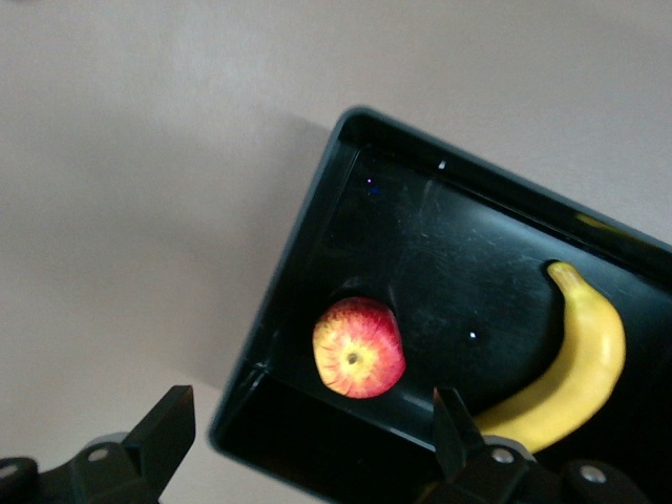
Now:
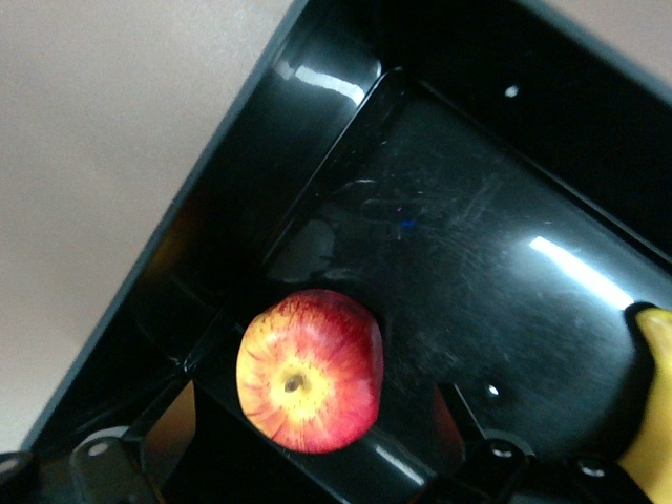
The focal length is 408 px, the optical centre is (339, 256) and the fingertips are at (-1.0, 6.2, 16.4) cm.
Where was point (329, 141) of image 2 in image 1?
[334, 201]
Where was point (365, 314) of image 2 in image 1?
[383, 306]
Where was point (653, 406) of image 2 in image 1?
[566, 321]
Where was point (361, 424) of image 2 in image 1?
[398, 372]
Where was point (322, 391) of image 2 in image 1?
[371, 358]
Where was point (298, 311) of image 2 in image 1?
[345, 315]
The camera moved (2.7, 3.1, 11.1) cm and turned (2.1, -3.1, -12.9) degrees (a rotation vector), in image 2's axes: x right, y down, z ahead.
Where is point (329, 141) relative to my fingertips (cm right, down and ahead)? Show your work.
In image 1: (334, 201)
Lens distortion: small
Without the rotation = (334, 201) rotated by (-2.1, 3.1, 12.9) degrees = (367, 219)
Disparity in y = 219 - 141 = 78 px
Pixels from centre = 219 - 256 = -37 px
Depth = (focal length × move down - pixels from centre × move ahead) / disparity = (408 × 3.1 - (-37) × 11.1) / 78 = (1264.8 - (-410.7)) / 78 = 1675.5 / 78 = 21.5 cm
Right of the camera = (x - centre x) × depth / focal length = (329 - 339) × 21.5 / 408 = -0.5 cm
Down from the camera = (y - centre y) × depth / focal length = (141 - 256) × 21.5 / 408 = -6.1 cm
Offset = (right, down, depth) - fingertips = (-0.5, -6.1, 21.5) - (-1.0, 6.2, 16.4) = (0.5, -12.3, 5.1) cm
Is that point where the fingertips would close? no
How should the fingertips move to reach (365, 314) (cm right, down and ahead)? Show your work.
In image 1: (383, 306)
Lens distortion: small
Without the rotation = (383, 306) rotated by (-2.1, 3.1, 12.9) degrees = (391, 333)
Disparity in x = 391 - 365 = 26 px
Pixels from centre = 391 - 339 = 52 px
Depth = (focal length × move right - pixels from centre × move ahead) / disparity = (408 × 2.7 - 52 × 11.1) / 26 = (1101.6 - 577.2) / 26 = 524.4 / 26 = 20.2 cm
Right of the camera = (x - centre x) × depth / focal length = (365 - 339) × 20.2 / 408 = 1.3 cm
Down from the camera = (y - centre y) × depth / focal length = (314 - 256) × 20.2 / 408 = 2.9 cm
Offset = (right, down, depth) - fingertips = (1.3, 2.9, 20.2) - (-1.0, 6.2, 16.4) = (2.3, -3.3, 3.8) cm
Is that point where the fingertips would close? no
